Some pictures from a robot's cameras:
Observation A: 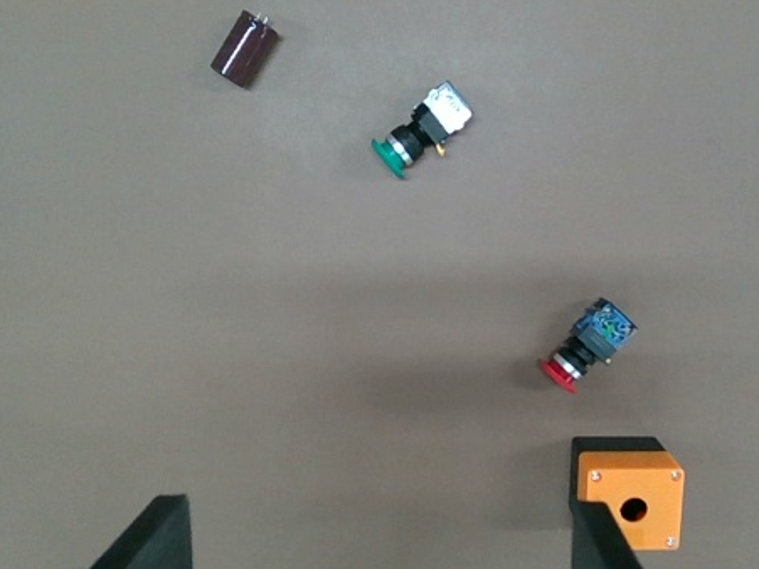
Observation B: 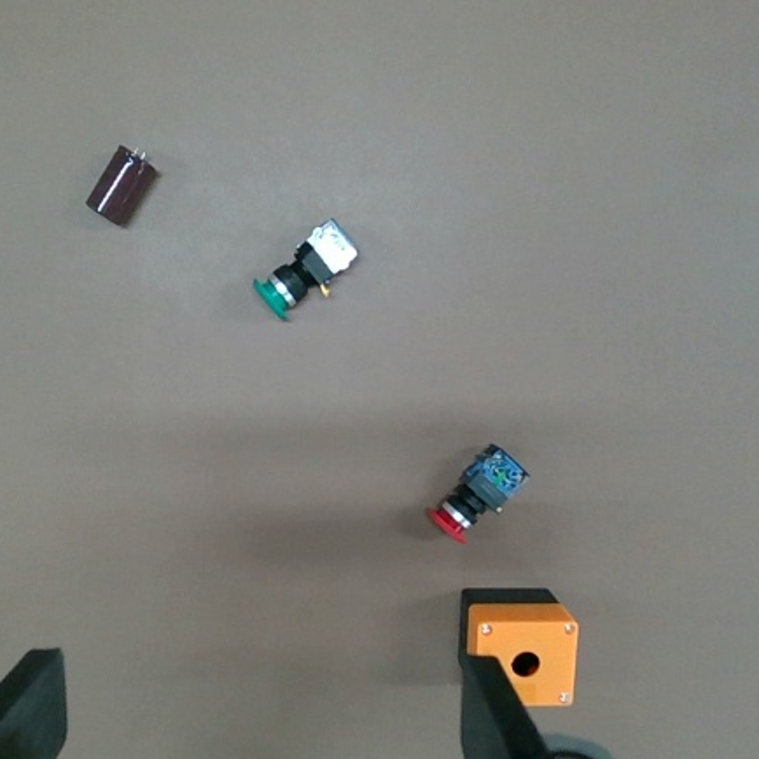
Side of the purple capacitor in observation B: left.
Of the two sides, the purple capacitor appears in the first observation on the left.
